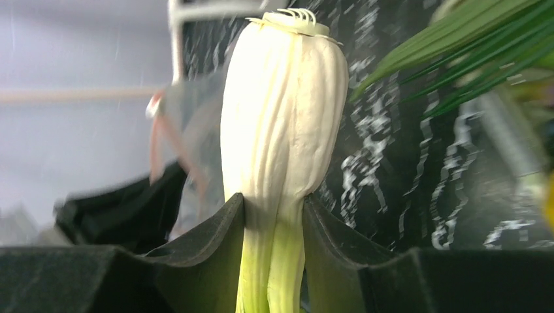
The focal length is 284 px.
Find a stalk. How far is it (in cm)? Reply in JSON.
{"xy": [284, 111], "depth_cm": 12.1}
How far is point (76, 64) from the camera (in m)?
0.65
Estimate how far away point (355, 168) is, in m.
0.41
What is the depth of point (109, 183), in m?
0.77
